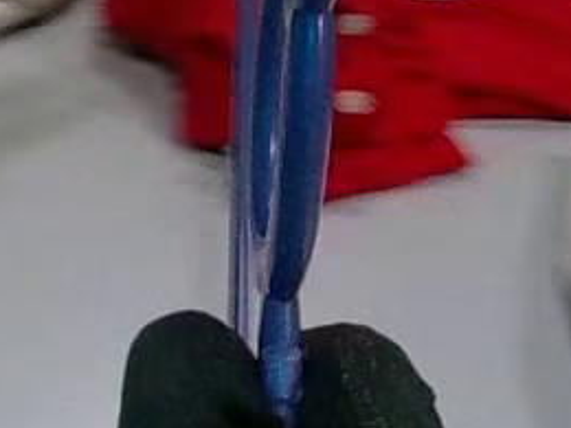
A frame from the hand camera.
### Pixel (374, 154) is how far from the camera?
45.5 centimetres

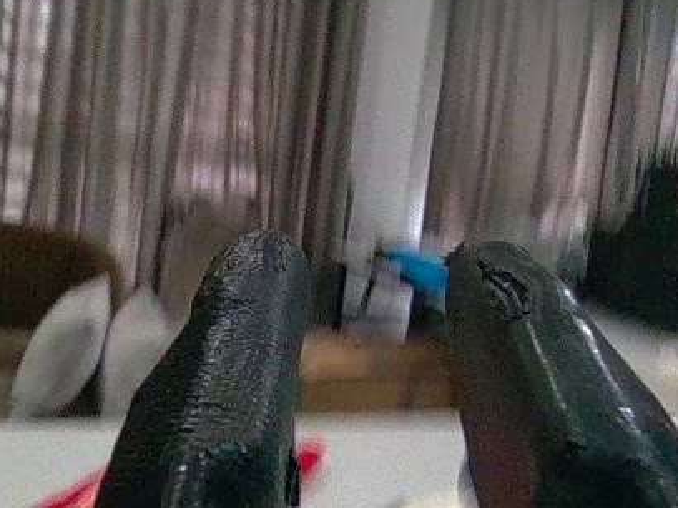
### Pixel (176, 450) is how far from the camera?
5.9 centimetres

